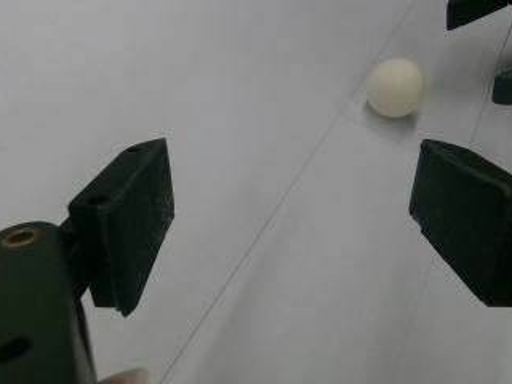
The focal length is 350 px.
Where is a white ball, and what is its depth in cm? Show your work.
Pixel: (396, 82)
Edge pixels: (396, 58), (396, 116)
Apparent size = 116 - 58 = 58 px
Real size ≈ 3.8 cm
Depth = focal length × real size / apparent size = 350 × 3.8 / 58 = 22.9 cm
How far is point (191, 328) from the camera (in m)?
0.165
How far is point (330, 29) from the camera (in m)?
0.314
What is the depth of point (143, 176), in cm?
8.9
